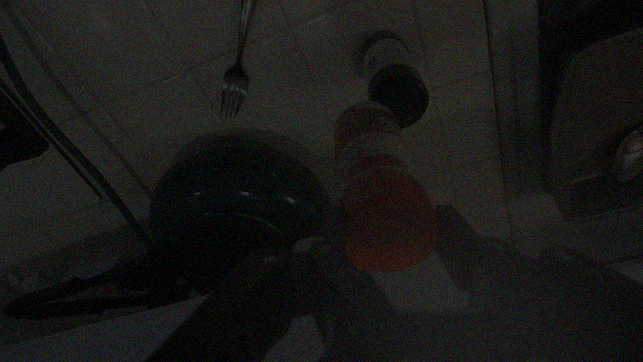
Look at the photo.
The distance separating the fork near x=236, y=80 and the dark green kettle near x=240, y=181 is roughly 100 millimeters.
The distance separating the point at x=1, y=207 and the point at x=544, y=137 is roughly 683 millimeters.
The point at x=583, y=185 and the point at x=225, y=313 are 474 millimeters apart.
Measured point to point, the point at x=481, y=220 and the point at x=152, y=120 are 432 millimeters apart.
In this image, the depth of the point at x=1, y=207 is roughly 484 millimeters.
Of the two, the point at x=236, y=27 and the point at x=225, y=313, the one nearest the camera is the point at x=225, y=313.
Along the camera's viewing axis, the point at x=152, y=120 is 404 millimeters out.
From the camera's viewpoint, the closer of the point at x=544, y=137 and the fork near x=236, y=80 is the fork near x=236, y=80.
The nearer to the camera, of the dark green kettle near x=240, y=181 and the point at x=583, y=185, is the dark green kettle near x=240, y=181.
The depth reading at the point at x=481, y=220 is 503 millimeters.
